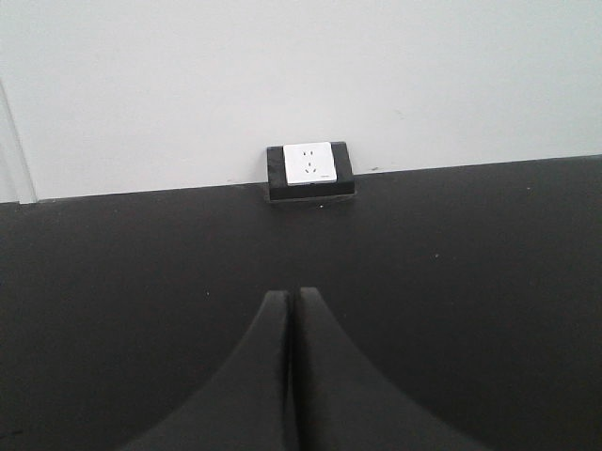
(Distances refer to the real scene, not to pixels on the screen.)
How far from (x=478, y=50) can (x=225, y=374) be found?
0.84m

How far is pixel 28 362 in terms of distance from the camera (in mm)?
470

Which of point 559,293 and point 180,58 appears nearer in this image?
point 559,293

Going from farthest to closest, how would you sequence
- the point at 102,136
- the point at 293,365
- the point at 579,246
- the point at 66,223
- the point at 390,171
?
the point at 390,171 > the point at 102,136 > the point at 66,223 > the point at 579,246 > the point at 293,365

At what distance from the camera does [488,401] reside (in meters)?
0.39

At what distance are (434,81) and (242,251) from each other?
0.46 meters

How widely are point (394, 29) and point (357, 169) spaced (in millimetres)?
251

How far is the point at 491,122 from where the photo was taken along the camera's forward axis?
2.816 ft

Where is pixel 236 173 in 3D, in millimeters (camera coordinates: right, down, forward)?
(-102, -58, 864)

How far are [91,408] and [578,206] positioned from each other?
2.310 ft

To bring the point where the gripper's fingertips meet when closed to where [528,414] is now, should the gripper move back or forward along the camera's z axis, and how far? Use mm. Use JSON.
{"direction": "forward", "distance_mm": 258}

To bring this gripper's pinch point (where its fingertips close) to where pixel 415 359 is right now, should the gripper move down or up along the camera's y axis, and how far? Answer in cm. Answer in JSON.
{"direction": "down", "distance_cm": 11.7}

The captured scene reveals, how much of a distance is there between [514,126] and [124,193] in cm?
72.9

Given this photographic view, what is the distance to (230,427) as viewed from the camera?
6.2 centimetres

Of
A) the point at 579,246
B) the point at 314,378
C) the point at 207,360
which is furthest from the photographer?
the point at 579,246

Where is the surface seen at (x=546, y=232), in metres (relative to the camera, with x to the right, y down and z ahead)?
(0.351, 0.039, 0.644)

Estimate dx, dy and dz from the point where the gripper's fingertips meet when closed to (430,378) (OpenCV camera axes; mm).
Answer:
(124, 126, 299)

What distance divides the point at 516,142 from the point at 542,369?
56.5 centimetres

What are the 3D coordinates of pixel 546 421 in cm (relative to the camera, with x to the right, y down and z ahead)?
(20.3, 17.3, 37.2)

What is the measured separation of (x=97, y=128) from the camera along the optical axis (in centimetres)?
80.9

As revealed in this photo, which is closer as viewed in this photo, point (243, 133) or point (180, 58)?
point (180, 58)

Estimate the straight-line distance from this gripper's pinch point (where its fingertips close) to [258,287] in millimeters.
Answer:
450

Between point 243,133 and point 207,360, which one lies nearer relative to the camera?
point 207,360

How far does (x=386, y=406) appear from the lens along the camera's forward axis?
0.223 feet

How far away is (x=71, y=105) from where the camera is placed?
78.9 centimetres

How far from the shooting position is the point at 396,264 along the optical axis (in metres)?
0.59

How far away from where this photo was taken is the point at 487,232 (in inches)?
25.71
